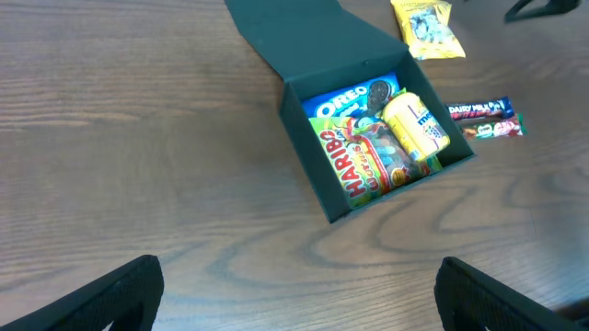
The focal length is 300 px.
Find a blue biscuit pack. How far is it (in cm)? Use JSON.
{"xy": [359, 100], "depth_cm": 44.5}
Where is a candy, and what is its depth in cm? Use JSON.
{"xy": [495, 108], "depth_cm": 50.6}
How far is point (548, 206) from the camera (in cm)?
47.6
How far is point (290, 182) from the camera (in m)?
0.413
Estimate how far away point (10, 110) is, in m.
0.381
